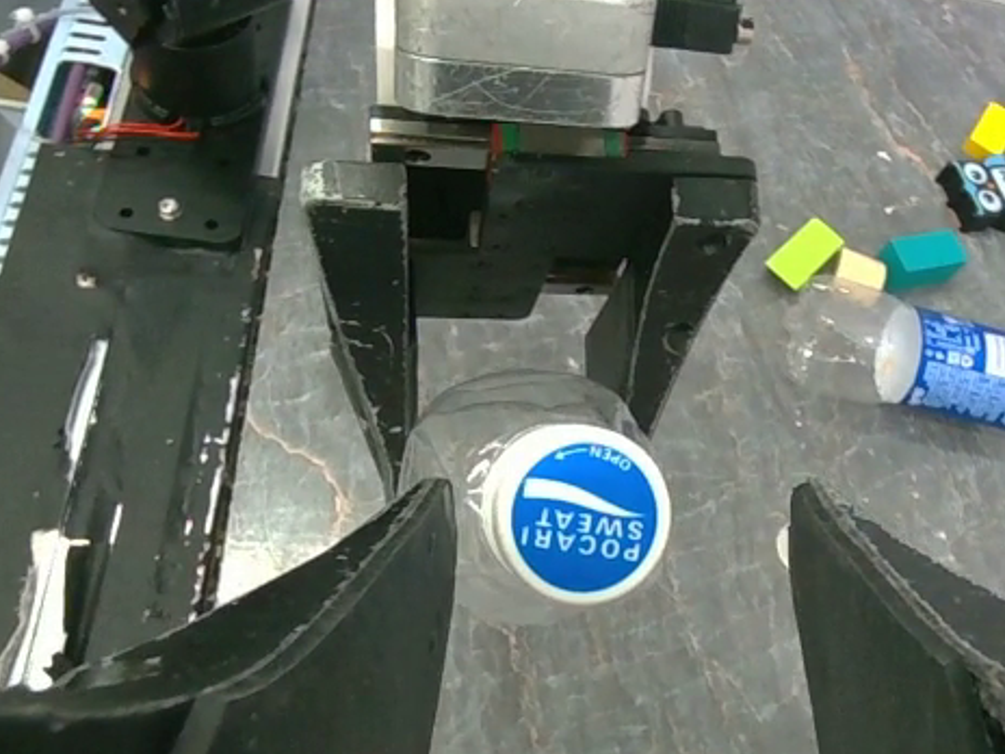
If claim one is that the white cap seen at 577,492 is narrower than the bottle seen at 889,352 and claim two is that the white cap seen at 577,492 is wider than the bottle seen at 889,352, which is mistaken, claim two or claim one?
Claim two
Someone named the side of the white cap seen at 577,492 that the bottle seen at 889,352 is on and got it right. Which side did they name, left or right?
Right
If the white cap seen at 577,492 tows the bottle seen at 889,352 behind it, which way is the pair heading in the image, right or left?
Left
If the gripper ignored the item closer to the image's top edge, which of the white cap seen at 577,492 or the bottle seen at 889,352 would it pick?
The white cap
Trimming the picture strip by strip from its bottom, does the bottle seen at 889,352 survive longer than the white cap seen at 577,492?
Yes
